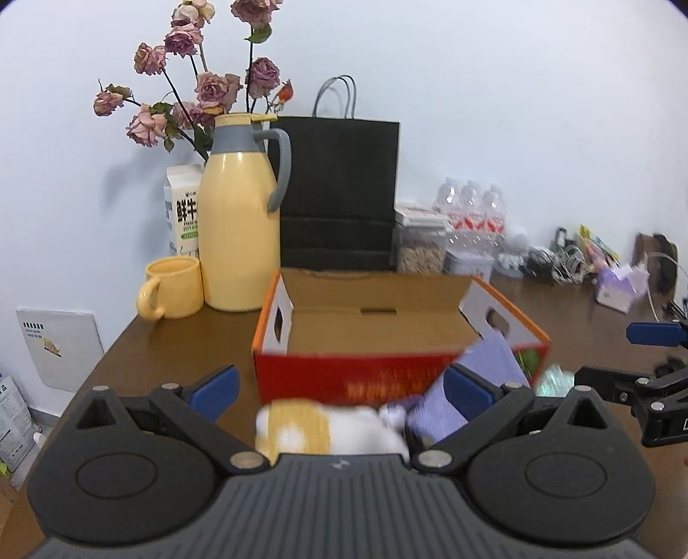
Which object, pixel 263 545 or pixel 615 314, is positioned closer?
pixel 263 545

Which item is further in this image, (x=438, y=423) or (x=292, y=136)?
(x=292, y=136)

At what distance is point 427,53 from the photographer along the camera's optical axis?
23.52 inches

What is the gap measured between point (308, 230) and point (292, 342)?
0.27 meters

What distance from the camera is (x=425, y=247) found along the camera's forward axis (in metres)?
0.65

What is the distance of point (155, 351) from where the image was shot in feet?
1.25

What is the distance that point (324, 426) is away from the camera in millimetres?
221

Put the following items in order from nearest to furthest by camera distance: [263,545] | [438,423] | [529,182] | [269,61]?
[263,545] → [438,423] → [269,61] → [529,182]

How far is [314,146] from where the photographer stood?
0.57 m

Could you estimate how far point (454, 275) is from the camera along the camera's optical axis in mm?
515

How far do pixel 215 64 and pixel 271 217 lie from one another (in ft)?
1.46

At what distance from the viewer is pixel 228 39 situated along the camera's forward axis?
0.54 m

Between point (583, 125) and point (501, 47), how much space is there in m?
0.36

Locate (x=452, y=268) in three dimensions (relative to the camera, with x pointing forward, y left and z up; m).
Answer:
(0.677, -0.239, 0.040)

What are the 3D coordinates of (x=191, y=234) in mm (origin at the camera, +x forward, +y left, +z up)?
(533, 276, 96)

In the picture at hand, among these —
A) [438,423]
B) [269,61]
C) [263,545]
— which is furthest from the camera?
[269,61]

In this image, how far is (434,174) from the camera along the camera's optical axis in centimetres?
71.7

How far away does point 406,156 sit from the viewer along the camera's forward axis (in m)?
0.69

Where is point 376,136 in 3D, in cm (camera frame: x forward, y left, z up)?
(56.5, -6.5, 28.7)

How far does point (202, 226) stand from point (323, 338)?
25.6cm

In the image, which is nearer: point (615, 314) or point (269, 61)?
point (269, 61)

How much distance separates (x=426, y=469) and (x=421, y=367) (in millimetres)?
251

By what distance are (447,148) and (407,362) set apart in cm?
60.1
